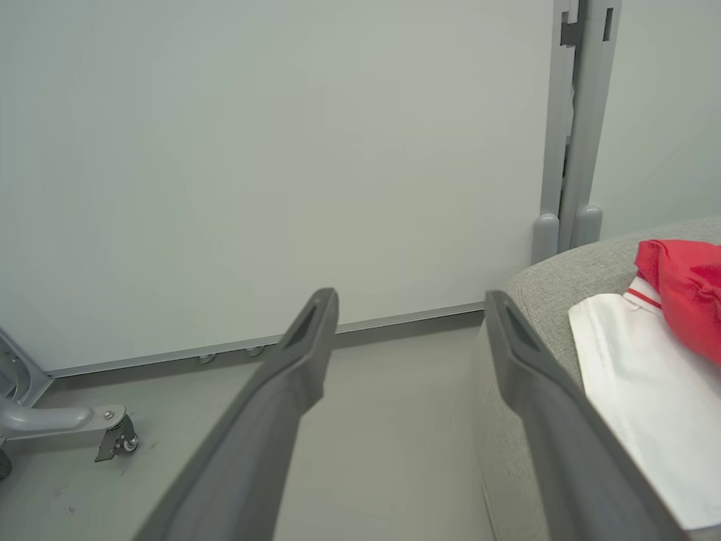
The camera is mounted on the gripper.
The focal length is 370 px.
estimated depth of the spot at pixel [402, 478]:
51.1 centimetres
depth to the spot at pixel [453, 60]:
44.0 centimetres
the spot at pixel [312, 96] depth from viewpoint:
46.6 centimetres
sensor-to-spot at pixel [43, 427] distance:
62.3 centimetres
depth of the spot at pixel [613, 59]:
43.2 centimetres
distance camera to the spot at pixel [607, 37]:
41.9 centimetres
